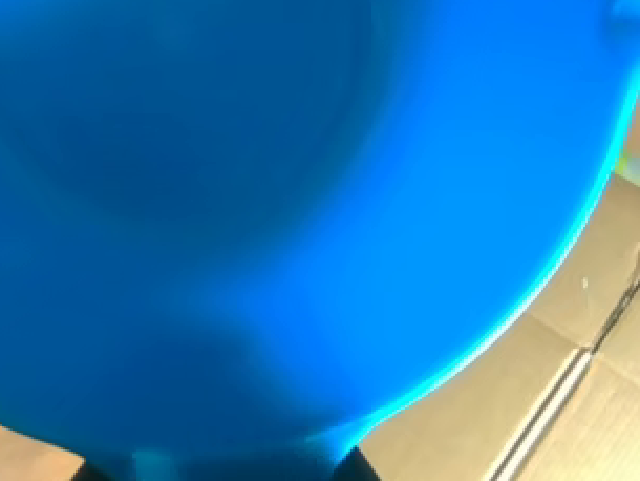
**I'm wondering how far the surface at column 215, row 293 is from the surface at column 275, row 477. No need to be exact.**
3 cm.

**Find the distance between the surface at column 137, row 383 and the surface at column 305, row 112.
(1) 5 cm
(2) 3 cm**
(1) 5 cm

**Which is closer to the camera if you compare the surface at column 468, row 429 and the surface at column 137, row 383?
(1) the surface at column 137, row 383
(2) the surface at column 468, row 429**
(1) the surface at column 137, row 383

